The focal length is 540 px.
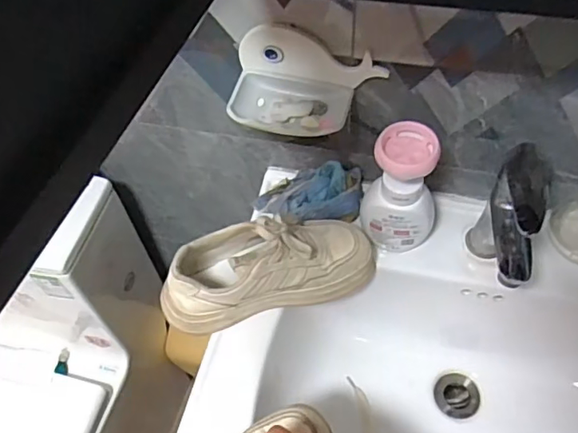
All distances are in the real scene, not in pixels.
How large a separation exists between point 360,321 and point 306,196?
209 mm

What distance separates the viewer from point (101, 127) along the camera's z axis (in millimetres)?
281

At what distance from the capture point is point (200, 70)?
63.4 centimetres

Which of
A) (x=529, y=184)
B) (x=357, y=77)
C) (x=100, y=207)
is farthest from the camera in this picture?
(x=100, y=207)

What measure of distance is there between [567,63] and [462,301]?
33.2 cm

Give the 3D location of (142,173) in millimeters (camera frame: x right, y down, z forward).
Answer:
(-221, -64, 820)

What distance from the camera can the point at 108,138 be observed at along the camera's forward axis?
11.32 inches

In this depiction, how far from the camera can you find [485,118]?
0.591 meters

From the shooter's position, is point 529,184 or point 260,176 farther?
point 260,176

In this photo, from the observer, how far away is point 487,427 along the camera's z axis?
674 millimetres

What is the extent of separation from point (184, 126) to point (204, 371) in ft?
1.030

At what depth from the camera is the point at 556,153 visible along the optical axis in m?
0.598

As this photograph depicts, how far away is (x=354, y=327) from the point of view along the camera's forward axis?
757mm

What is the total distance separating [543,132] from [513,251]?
14.0 cm

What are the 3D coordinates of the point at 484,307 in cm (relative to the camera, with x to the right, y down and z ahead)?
(25.2, 11.8, 70.6)

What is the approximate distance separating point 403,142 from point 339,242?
0.132 meters

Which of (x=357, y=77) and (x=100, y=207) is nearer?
(x=357, y=77)

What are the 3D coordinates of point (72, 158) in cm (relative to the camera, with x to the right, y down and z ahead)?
(-10.6, -2.8, 26.5)

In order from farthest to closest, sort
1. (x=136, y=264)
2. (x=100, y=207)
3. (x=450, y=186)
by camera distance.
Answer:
1. (x=136, y=264)
2. (x=100, y=207)
3. (x=450, y=186)

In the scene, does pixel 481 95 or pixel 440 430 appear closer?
pixel 481 95

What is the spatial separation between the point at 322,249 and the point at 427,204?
13.0 centimetres

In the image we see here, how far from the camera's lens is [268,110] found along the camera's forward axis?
59.3 centimetres

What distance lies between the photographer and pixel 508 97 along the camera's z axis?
1.843 feet
